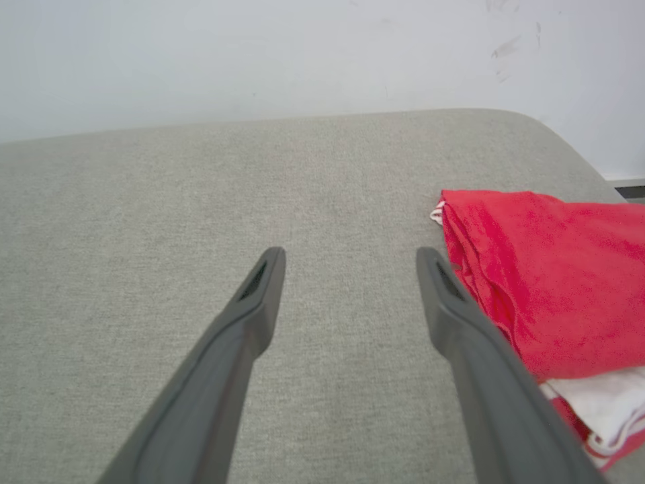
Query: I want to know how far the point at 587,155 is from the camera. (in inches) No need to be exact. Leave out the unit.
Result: 27
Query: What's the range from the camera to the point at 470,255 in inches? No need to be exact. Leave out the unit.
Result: 8
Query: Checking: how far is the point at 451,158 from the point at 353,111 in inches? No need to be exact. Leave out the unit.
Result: 13
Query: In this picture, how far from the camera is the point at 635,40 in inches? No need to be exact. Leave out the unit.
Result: 20
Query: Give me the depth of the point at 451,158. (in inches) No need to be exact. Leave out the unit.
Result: 13
